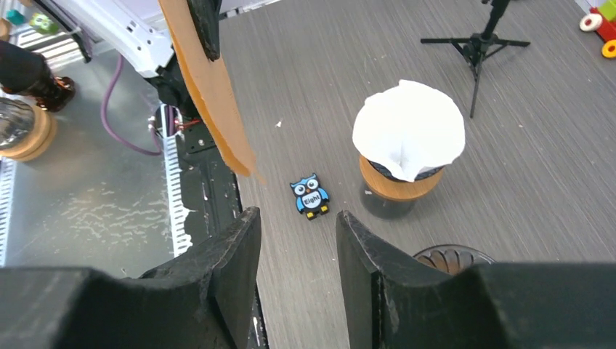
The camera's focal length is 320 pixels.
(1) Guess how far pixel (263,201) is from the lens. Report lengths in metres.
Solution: 0.550 metres
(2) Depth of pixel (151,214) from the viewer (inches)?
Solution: 22.5 inches
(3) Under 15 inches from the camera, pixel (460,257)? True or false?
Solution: true
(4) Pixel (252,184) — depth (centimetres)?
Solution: 56.4 centimetres
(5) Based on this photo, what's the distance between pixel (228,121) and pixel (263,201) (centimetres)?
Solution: 39.0 centimetres
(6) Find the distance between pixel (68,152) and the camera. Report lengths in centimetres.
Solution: 65.6 centimetres
